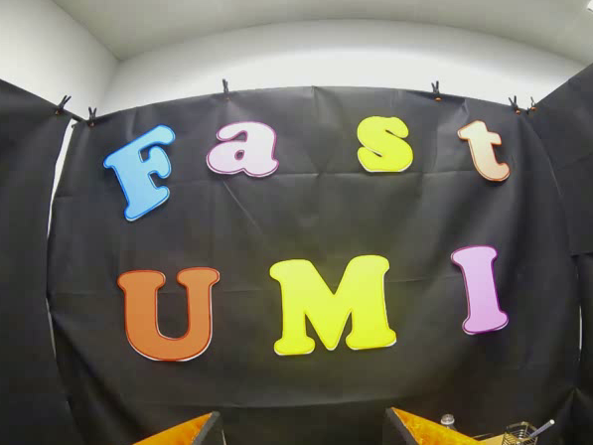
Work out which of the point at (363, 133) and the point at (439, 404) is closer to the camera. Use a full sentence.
The point at (363, 133) and the point at (439, 404) differ in depth, and the closer of them is the point at (439, 404).
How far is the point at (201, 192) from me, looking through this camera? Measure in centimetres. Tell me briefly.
Measured from the camera, the point at (201, 192) is 91.0cm away.
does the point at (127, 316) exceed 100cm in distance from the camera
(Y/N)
N
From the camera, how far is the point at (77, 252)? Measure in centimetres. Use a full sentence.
The picture puts the point at (77, 252) at a depth of 84.1cm.
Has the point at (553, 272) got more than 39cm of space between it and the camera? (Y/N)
Y
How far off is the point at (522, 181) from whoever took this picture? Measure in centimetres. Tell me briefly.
The point at (522, 181) sits 87.5cm from the camera.
